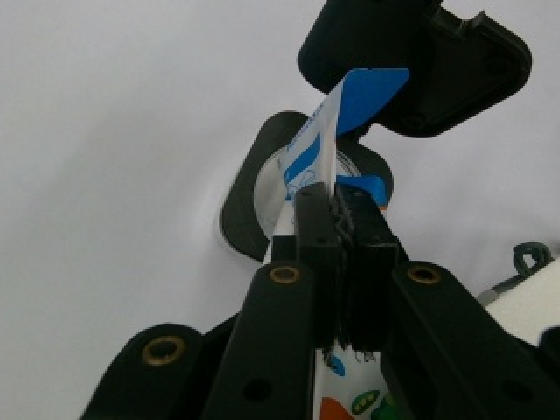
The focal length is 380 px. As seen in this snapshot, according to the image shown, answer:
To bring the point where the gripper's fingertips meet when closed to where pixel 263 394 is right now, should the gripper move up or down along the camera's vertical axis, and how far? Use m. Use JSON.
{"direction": "down", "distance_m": 0.023}

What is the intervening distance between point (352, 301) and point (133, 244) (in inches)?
7.34

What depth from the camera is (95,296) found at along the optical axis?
0.753ft

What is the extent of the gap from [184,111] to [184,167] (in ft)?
0.123

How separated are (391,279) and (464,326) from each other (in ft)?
0.058

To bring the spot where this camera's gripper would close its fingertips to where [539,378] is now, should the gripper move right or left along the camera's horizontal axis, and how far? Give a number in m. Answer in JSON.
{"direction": "right", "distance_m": 0.022}

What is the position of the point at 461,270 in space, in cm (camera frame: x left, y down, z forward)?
(-13.9, 4.6, 28.6)

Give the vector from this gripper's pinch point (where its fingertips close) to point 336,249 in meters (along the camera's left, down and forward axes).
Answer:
(0.001, 0.007, -0.029)

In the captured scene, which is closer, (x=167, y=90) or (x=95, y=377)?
(x=95, y=377)

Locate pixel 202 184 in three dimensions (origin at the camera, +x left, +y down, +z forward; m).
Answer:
(0.051, -0.017, 0.250)

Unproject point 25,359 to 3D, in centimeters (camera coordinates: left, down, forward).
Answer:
(14.4, 8.5, 21.8)

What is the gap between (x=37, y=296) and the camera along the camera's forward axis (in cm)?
22.3

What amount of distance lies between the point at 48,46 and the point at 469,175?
1.014 ft

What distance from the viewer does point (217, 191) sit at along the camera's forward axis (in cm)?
25.2

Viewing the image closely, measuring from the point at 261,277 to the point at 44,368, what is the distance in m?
0.210

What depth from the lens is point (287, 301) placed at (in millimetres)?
68

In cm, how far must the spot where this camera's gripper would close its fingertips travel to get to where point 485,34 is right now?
7.6

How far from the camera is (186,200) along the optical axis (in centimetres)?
24.7

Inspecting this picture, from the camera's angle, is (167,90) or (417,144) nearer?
(167,90)

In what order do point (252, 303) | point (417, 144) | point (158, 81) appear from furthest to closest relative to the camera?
point (417, 144), point (158, 81), point (252, 303)

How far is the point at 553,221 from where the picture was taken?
30.9cm

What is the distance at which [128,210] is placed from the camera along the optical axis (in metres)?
0.239

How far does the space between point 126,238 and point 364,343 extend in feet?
0.621

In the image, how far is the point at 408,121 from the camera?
0.560 ft

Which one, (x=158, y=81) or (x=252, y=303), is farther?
(x=158, y=81)

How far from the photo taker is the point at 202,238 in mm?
247

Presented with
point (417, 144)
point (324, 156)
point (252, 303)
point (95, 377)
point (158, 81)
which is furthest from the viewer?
point (417, 144)
